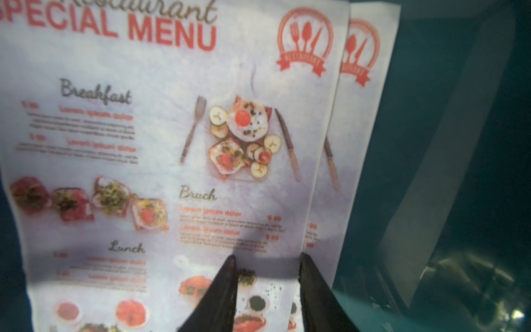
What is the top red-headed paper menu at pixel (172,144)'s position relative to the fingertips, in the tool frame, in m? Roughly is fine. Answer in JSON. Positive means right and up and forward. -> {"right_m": -0.04, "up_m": 0.06, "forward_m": 0.01}
